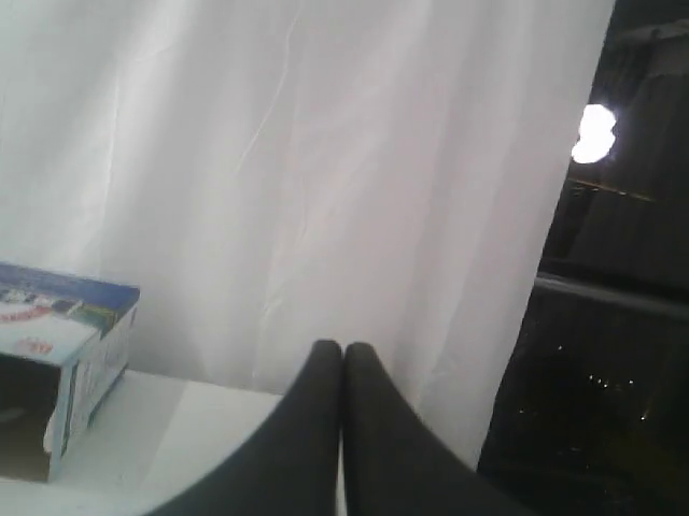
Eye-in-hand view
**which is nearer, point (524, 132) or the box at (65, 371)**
box at (65, 371)

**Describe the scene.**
A white surface stands in front of a pale hanging sheet, with a printed, open-ended box at the left edge. Dark gripper fingers reach up from the bottom of the view. The area on the right is dark, apart from a bright patch of light near the top.

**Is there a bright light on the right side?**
Yes, a bright white light shows against the dark area on the right.

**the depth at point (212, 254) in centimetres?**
75.8

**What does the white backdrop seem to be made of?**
Thin fabric or plastic sheeting

